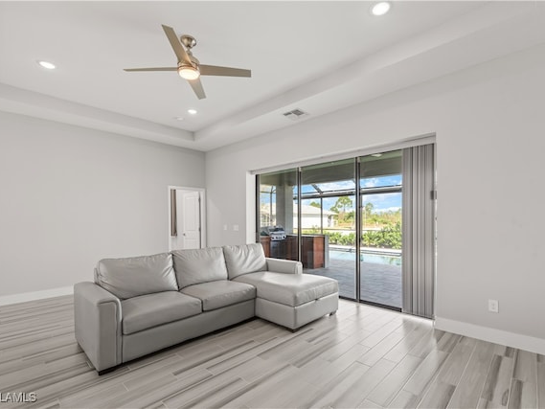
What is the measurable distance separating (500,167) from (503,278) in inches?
43.1

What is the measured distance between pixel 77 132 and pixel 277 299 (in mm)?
4416

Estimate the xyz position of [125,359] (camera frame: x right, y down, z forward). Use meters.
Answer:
(-1.24, 1.31, 2.45)

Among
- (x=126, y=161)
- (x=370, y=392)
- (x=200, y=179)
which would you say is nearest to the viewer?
(x=370, y=392)

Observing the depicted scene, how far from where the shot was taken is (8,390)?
2142 mm

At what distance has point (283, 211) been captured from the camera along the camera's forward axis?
547cm

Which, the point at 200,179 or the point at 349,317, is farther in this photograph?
the point at 200,179

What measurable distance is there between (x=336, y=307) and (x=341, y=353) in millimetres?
1045

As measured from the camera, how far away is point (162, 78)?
3.63 m

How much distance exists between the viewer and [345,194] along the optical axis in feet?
14.6

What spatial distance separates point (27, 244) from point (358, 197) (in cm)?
507

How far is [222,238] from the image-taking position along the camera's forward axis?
20.7 ft

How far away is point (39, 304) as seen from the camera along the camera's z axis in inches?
166

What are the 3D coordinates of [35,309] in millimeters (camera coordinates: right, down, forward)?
(-3228, 1438, 3969)

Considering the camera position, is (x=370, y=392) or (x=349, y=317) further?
(x=349, y=317)

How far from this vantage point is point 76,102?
4394mm

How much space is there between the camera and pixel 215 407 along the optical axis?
192cm

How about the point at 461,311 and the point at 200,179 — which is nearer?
the point at 461,311

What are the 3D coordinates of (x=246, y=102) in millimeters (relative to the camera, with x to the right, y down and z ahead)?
(-398, -1572, 4448)

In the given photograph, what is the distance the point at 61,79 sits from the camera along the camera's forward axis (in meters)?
3.68

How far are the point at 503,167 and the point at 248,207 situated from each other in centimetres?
413

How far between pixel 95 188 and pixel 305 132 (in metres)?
3.80

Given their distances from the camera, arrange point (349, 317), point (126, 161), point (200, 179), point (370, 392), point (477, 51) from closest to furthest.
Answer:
point (370, 392)
point (477, 51)
point (349, 317)
point (126, 161)
point (200, 179)
